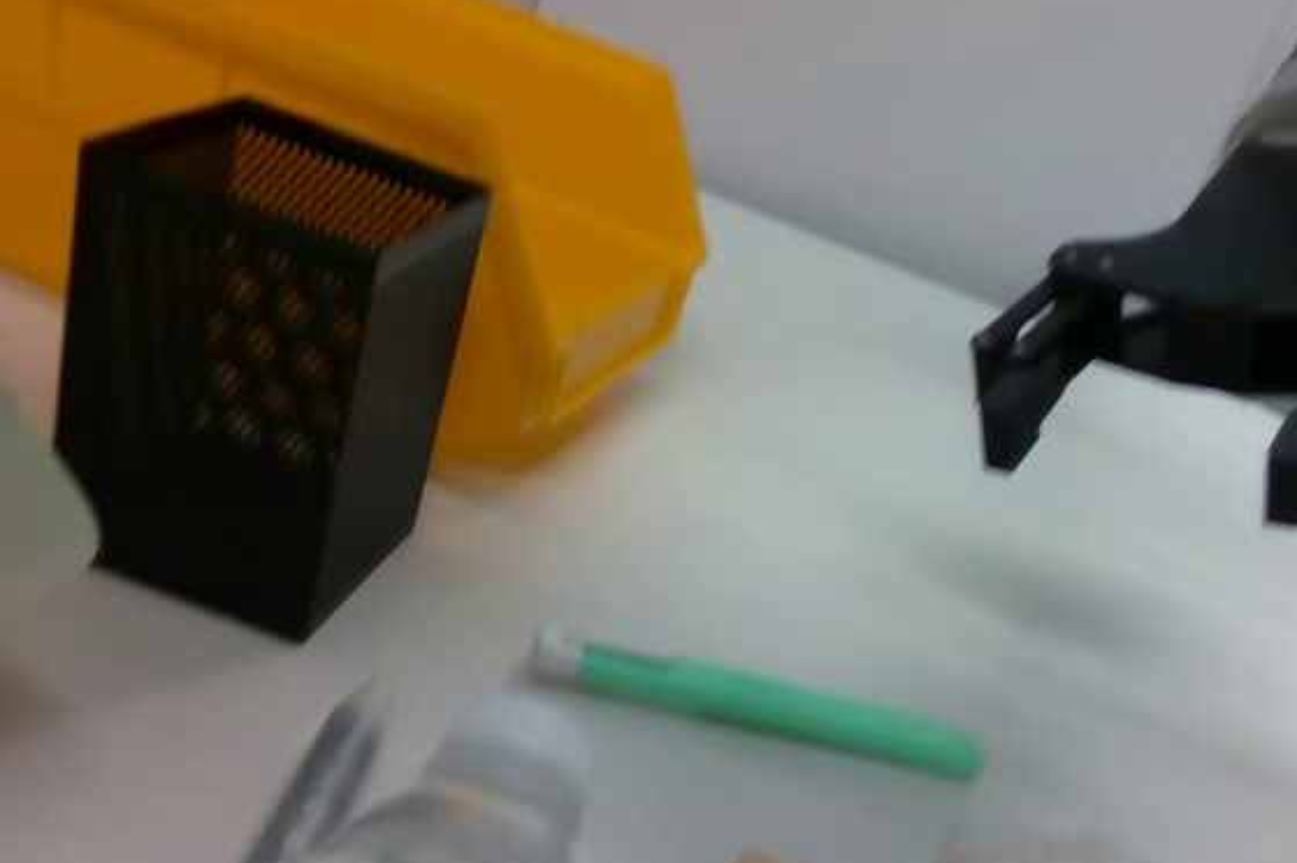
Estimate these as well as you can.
Query: What's the depth of the pen holder in this frame, in cm?
Result: Close to 31.4 cm.
Query: i wonder if the pen holder is wider than 20 cm
Return a boolean.
Result: False
